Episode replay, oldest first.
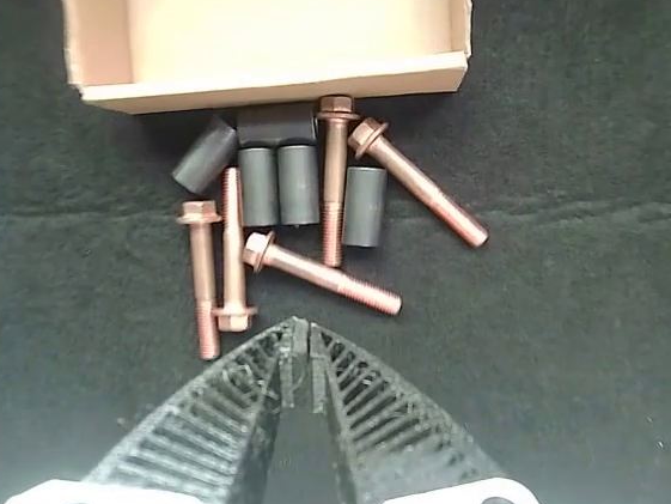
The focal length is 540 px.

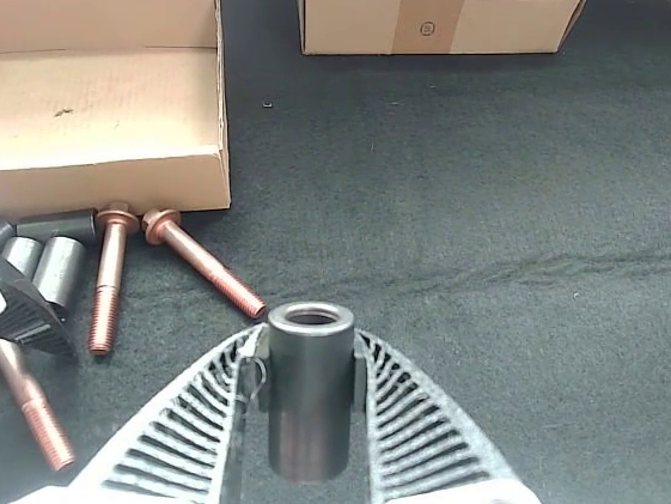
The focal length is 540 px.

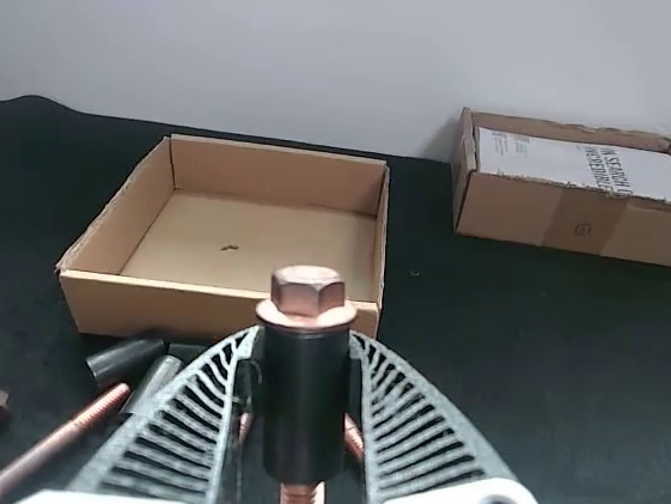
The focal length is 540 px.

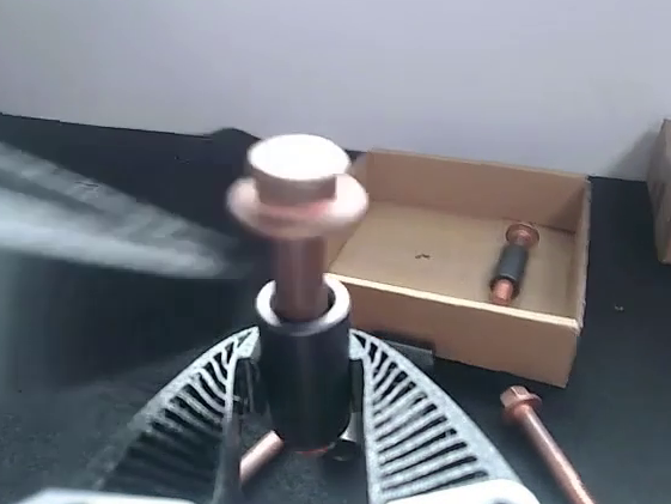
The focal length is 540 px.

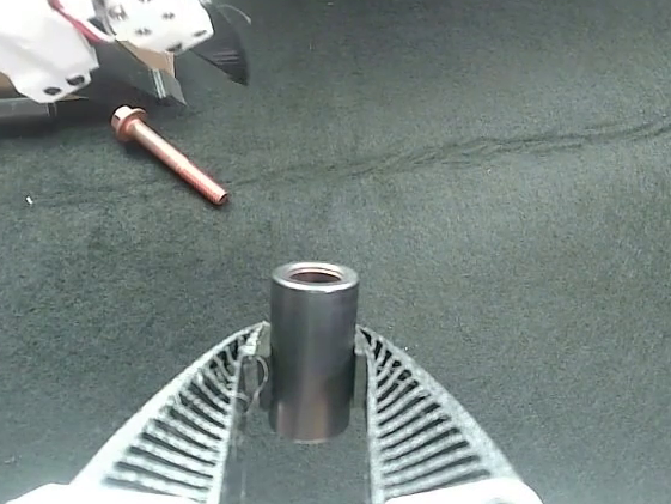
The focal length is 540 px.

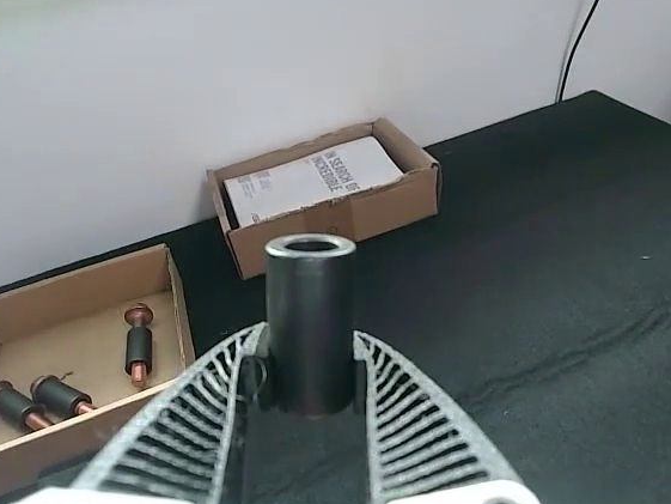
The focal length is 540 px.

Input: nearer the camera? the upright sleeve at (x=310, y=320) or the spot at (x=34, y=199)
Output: upright sleeve at (x=310, y=320)
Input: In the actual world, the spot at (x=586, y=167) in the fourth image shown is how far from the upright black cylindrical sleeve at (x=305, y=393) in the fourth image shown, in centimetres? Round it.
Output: 42
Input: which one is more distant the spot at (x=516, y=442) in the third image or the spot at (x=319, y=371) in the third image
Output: spot at (x=516, y=442) in the third image
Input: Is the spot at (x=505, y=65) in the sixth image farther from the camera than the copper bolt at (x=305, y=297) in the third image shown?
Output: Yes.
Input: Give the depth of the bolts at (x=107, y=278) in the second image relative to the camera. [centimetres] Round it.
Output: 26
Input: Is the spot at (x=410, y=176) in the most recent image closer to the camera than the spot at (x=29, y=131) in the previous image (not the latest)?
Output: No.
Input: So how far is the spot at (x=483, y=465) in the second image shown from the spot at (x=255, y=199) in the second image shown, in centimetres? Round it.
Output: 24
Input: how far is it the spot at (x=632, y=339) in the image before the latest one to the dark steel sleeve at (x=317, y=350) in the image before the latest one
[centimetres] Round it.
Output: 22
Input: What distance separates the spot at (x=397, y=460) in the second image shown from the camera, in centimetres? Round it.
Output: 9
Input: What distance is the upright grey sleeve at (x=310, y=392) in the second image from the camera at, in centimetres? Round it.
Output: 12
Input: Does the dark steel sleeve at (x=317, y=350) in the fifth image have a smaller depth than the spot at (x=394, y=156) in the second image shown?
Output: Yes.
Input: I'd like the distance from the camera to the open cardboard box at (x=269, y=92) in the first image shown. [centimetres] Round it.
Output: 22
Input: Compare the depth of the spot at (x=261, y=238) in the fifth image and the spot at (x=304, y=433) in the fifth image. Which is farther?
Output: spot at (x=261, y=238) in the fifth image
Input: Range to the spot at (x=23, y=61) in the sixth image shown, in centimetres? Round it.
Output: 43
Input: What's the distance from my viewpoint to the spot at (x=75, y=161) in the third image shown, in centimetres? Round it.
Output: 50
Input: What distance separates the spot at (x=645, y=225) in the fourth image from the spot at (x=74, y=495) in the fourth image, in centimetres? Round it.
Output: 42
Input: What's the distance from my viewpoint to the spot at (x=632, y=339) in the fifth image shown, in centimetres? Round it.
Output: 28
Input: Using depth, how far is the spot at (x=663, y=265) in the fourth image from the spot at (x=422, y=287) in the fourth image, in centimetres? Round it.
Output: 16
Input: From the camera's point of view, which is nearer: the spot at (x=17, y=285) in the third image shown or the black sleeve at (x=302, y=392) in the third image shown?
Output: black sleeve at (x=302, y=392) in the third image shown
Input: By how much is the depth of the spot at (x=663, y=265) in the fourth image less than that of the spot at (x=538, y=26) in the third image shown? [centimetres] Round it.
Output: 7
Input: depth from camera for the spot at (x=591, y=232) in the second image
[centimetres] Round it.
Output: 30
